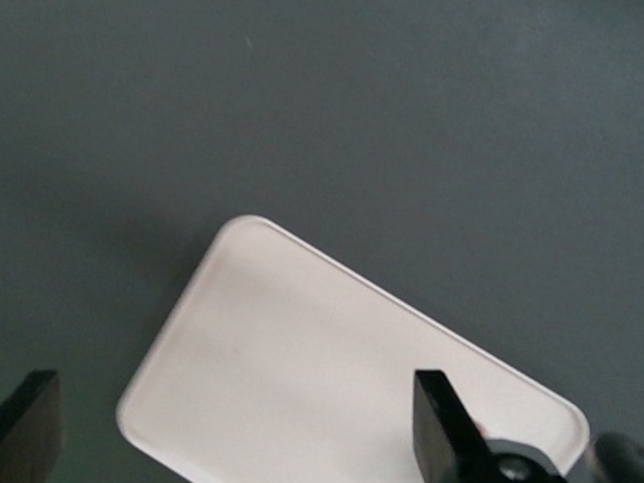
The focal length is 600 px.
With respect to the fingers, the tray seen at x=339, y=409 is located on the right.
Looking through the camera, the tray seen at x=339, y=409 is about 557 mm away.
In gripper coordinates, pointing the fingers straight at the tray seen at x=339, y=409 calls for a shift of 74 mm to the right and 216 mm down.
